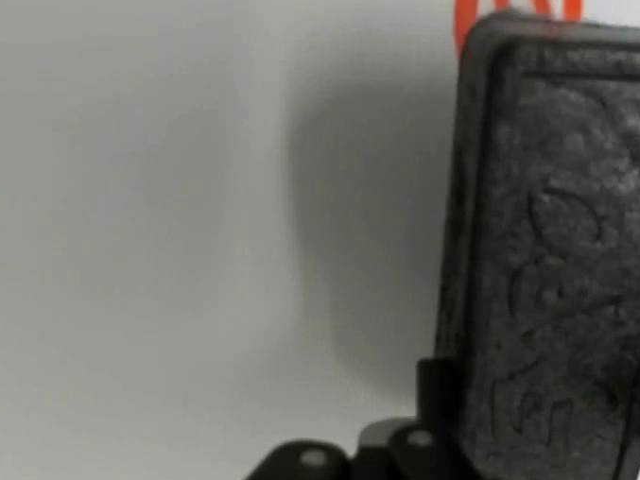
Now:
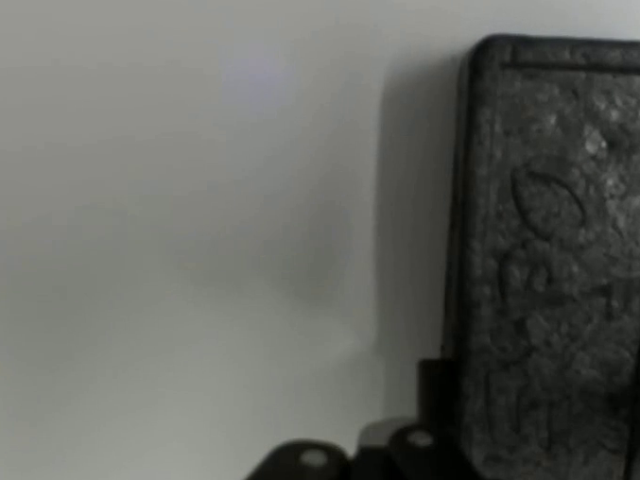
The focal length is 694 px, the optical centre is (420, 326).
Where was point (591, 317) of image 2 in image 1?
moved
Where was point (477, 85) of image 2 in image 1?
moved
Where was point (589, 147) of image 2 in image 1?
moved
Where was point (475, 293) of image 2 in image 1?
moved
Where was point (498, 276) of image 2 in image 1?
moved
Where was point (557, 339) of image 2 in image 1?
moved
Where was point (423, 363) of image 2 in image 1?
on the gripper
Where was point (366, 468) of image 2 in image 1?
on the gripper
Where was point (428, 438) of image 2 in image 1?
on the gripper
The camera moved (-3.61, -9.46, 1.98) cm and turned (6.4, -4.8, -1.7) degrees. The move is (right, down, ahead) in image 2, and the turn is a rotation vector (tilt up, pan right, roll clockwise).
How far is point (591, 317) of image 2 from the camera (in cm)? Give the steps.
Match in image 1: it moved, so can't triangulate
Estimated depth: about 15.2 cm
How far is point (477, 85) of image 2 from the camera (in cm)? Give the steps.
Match in image 1: it moved, so can't triangulate
Estimated depth: about 13.8 cm
